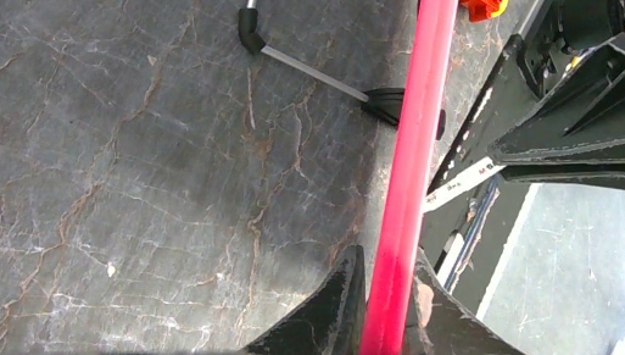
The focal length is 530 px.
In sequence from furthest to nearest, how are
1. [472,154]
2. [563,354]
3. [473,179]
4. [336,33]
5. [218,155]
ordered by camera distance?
[563,354]
[472,154]
[336,33]
[218,155]
[473,179]

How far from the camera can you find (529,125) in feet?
0.850

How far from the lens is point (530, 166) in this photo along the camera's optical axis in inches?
10.18

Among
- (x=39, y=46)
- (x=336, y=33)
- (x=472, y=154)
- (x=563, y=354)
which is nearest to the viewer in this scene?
(x=39, y=46)

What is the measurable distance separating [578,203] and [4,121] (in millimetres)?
563

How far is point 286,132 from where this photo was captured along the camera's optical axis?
0.334 m

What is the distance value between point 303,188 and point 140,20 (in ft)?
0.436

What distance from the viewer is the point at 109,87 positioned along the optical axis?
0.270 metres

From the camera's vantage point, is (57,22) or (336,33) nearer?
(57,22)

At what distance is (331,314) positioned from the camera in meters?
0.095

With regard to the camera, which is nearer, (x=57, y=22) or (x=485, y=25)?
(x=57, y=22)

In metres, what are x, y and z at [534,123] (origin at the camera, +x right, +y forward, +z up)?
(0.114, 0.259, 0.028)

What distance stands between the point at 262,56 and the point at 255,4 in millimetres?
30

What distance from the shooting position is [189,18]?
294 mm

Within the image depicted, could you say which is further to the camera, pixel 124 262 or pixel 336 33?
pixel 336 33

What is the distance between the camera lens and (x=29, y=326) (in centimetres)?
24.9

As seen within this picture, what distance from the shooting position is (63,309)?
25.7 cm

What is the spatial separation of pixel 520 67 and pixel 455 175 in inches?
5.94

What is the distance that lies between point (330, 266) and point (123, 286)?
0.133 meters

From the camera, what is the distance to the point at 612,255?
650 mm

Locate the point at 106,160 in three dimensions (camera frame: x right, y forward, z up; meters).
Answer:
(-0.097, 0.268, 0.008)

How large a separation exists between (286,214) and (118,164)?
10.4 centimetres

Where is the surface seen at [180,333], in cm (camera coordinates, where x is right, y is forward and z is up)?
(-6.9, 29.1, -8.3)
